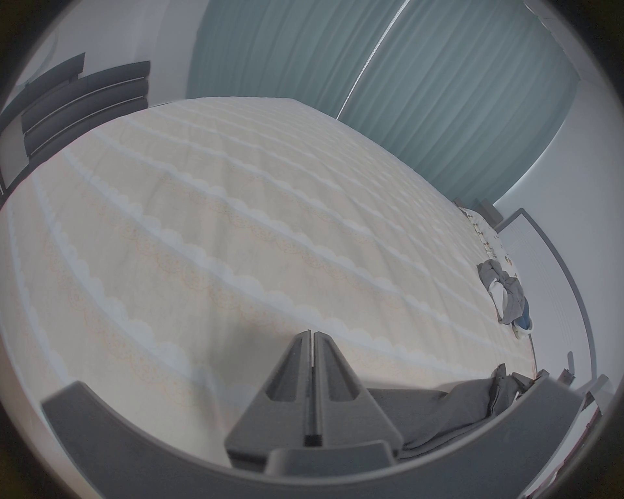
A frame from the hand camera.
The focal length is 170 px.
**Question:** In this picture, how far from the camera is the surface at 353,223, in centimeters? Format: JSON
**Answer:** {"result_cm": 24.7}

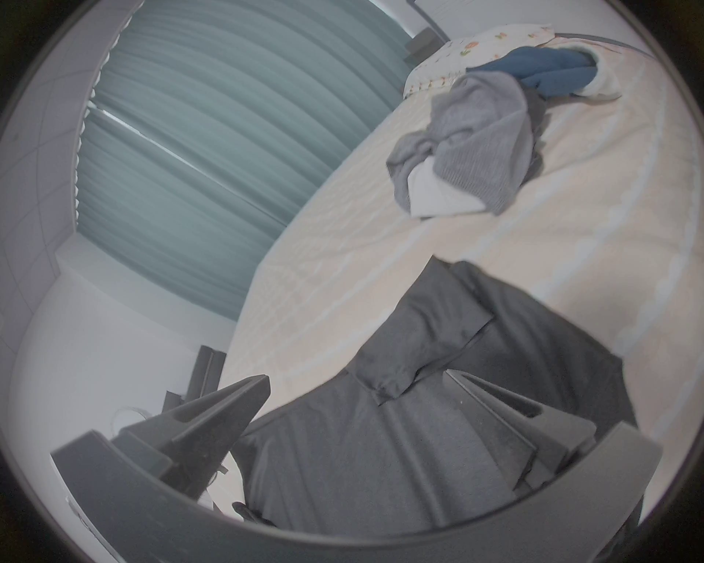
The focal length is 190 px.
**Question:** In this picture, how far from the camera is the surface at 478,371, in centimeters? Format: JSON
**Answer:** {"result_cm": 12.3}

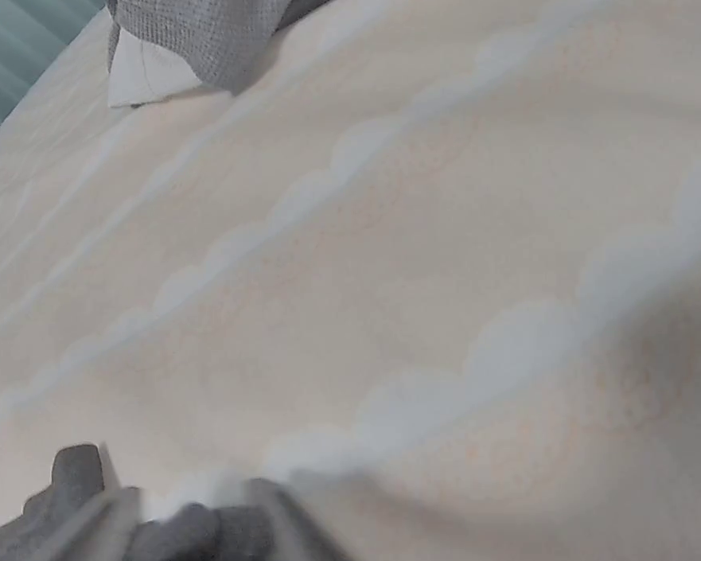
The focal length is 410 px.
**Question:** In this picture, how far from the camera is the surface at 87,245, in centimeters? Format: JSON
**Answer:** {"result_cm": 19.3}

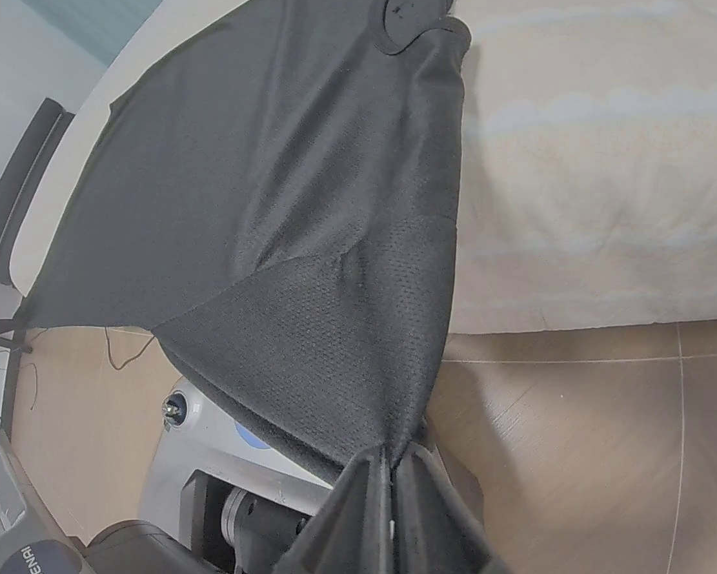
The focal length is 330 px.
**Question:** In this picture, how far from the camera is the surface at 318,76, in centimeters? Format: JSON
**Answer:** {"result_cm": 21.2}

